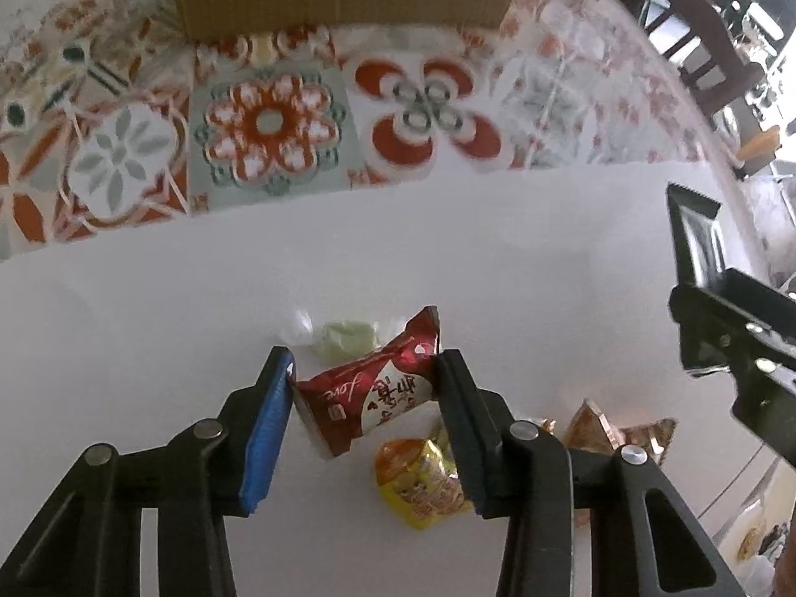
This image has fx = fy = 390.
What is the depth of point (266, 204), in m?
0.177
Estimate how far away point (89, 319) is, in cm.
14.9
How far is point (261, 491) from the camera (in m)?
0.068
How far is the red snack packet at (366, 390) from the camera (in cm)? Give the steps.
Actual size ≈ 4.4 cm
Edges: (310, 423), (438, 349)
Apparent size = √((438 - 310)² + (423 - 349)²) = 148 px
Distance = focal length · actual size / apparent size = 390 · 4.4 / 148 = 11.6 cm
